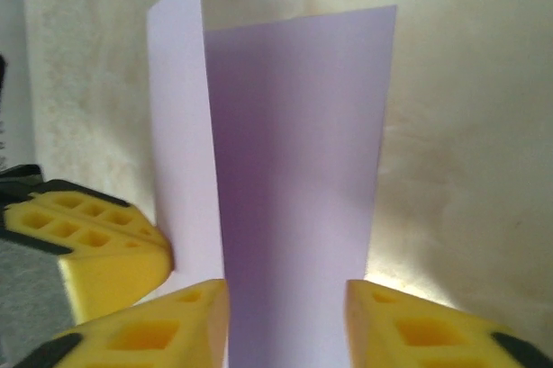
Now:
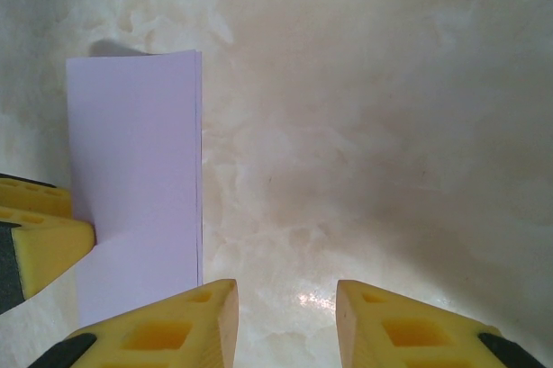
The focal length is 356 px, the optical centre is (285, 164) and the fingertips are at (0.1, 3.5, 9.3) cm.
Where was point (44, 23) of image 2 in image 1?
out of view
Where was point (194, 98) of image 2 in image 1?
[380, 78]
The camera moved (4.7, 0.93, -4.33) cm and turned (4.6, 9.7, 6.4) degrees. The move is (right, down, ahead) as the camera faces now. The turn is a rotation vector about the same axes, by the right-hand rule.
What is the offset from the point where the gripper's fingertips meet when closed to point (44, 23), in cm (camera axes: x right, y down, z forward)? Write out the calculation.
In image 1: out of view, so can't triangulate
Depth ≈ 23.2 cm
Right of the camera ≈ -16.0 cm
Down from the camera ≈ -9.3 cm
From the fingertips = (right, down, depth) - fingertips = (-16.0, -9.3, 23.2) - (0.1, 3.5, 9.3) = (-16.1, -12.8, 13.9) cm
Would the fingertips close on that exact spot? no
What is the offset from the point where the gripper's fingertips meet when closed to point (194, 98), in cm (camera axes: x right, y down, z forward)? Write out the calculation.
In image 1: (380, 78)
Lens distortion: small
Corrected for the turn = (380, 78) rotated by (-4.6, -9.7, -6.4) degrees = (309, 103)
Disparity in x = 309 - 194 = 115 px
Pixels from centre = 309 - 285 = 24 px
Depth = (focal length * move right - pixels from centre * move ahead) / disparity = (356 * 4.7 - 24 * (-4.33)) / 115 = (1673.2 - (-103.92)) / 115 = 1777.12 / 115 = 15.5 cm
Right of the camera = (x - centre x) * depth / focal length = (194 - 285) * 15.5 / 356 = -4.0 cm
Down from the camera = (y - centre y) * depth / focal length = (98 - 164) * 15.5 / 356 = -2.9 cm
From the fingertips = (right, down, depth) - fingertips = (-4.0, -2.9, 15.5) - (0.1, 3.5, 9.3) = (-4.1, -6.4, 6.2) cm
Would the fingertips close on that exact spot? no
